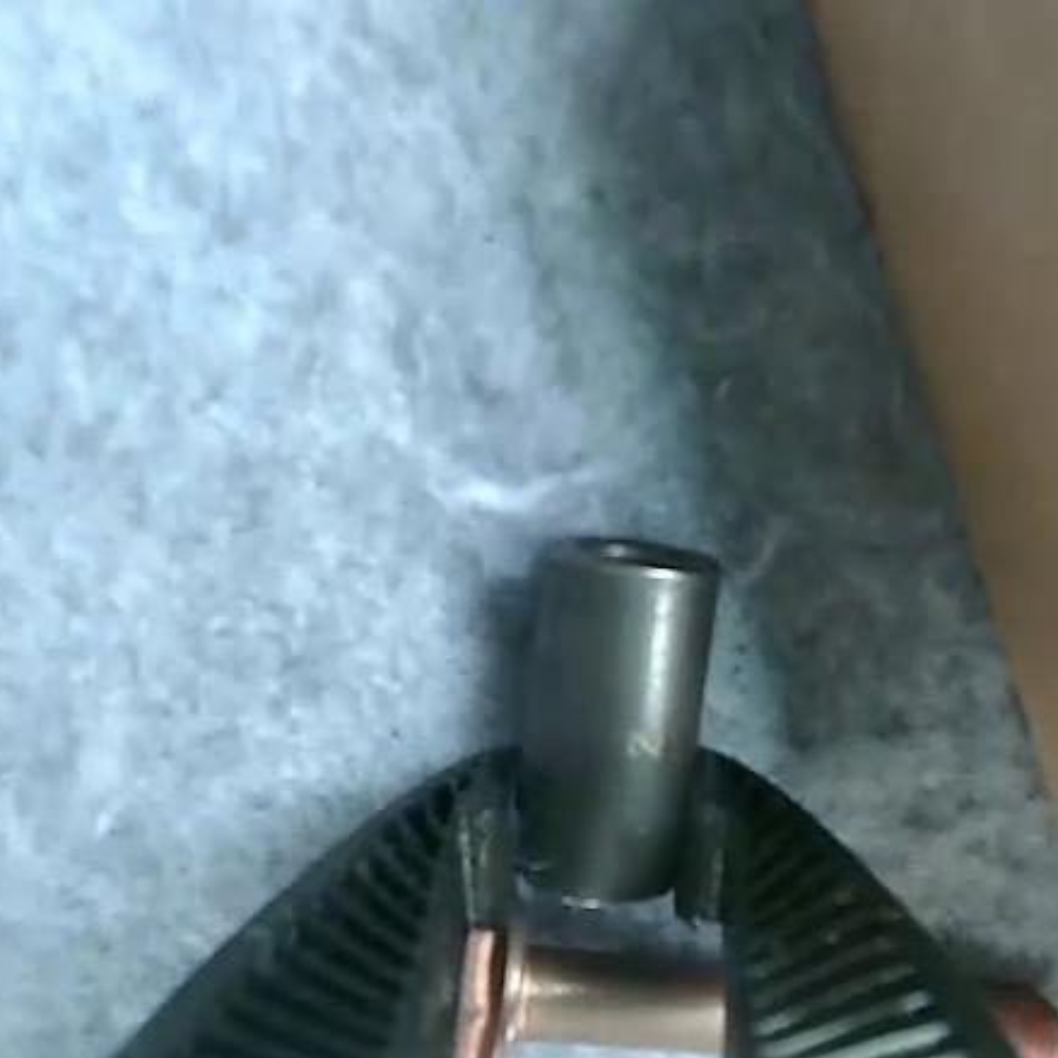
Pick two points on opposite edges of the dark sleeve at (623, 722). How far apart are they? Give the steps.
Real size ~ 1.8 cm
Opposite edges: (518, 708), (697, 732)
Size in pixels = sqrt((697 - 518)**2 + (732 - 708)**2) = 181 px
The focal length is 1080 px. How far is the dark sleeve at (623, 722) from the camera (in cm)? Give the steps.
Distance from the camera = focal length * real size / size in pixels = 1080 * 1.8 / 181 = 10.7 cm
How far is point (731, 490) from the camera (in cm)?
11.5
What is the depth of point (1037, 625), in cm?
10.8
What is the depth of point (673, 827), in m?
0.109
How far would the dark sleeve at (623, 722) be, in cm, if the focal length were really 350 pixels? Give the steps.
Distance from the camera = focal length * real size / size in pixels = 350 * 1.8 / 181 = 3.5 cm
